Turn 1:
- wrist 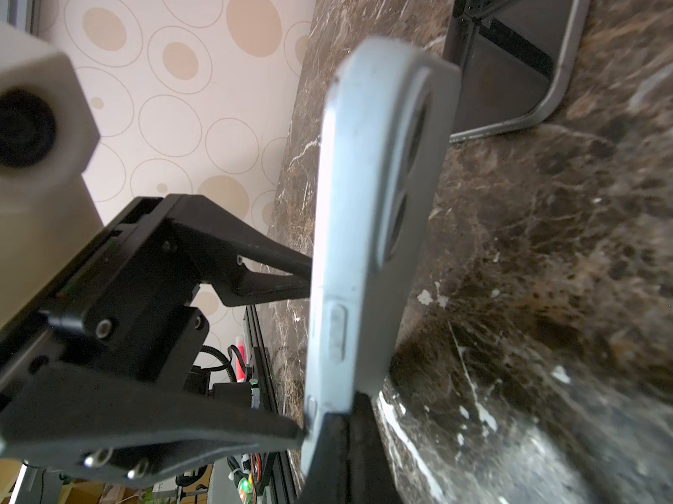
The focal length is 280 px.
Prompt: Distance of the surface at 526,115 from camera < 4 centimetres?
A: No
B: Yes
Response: A: No

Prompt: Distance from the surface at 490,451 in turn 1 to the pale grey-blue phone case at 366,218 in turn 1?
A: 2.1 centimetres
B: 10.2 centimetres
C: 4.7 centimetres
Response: B: 10.2 centimetres

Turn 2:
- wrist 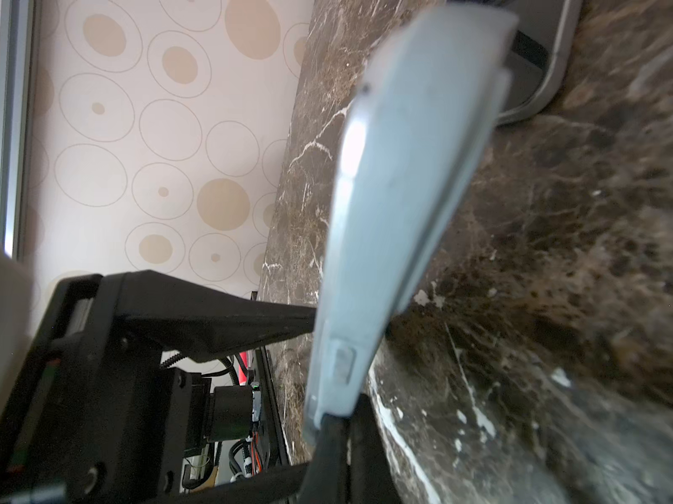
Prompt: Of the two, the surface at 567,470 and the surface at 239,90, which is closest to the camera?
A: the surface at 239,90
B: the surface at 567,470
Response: B: the surface at 567,470

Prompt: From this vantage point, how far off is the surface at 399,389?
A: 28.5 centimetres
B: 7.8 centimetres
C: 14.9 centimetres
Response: C: 14.9 centimetres

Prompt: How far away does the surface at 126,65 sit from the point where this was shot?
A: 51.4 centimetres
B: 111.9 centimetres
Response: A: 51.4 centimetres

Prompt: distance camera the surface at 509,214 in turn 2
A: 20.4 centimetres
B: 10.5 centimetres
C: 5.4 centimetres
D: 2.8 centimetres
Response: B: 10.5 centimetres

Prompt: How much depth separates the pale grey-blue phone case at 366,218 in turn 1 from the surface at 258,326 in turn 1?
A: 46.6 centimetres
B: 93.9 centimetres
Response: A: 46.6 centimetres

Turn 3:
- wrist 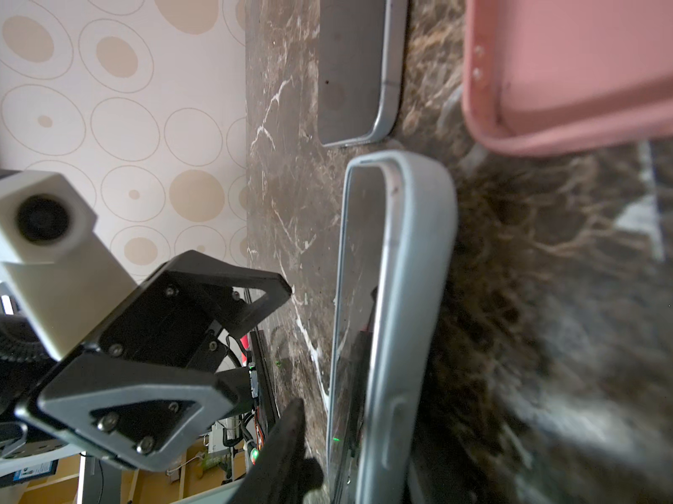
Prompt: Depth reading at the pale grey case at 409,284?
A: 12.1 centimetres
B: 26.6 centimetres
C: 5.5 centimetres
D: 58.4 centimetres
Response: C: 5.5 centimetres

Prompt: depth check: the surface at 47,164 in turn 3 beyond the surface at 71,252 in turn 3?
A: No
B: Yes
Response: B: Yes

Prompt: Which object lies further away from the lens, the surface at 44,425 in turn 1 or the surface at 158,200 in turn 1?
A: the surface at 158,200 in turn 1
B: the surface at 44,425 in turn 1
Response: A: the surface at 158,200 in turn 1

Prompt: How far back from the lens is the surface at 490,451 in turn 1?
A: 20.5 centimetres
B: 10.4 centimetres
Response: B: 10.4 centimetres

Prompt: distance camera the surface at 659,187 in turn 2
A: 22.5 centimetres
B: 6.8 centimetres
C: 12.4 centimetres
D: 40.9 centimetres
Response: B: 6.8 centimetres

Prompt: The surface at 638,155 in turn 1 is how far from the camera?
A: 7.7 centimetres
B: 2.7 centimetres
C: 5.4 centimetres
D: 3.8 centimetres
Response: A: 7.7 centimetres

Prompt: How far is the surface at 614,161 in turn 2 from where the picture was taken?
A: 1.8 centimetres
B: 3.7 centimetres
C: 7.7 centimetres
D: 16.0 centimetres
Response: C: 7.7 centimetres

